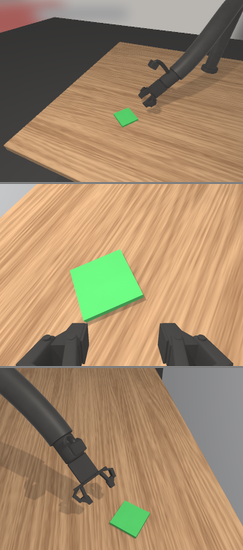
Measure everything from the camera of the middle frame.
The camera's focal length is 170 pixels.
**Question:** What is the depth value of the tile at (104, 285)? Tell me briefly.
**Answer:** 7.9 inches or so.

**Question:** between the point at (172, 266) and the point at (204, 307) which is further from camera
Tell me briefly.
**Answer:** The point at (172, 266) is more distant.

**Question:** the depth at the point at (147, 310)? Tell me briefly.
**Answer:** The point at (147, 310) sits about 7.4 inches away.

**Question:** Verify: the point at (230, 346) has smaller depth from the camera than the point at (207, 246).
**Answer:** Yes

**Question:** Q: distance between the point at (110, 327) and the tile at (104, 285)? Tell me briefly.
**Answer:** I get 1.9 inches.

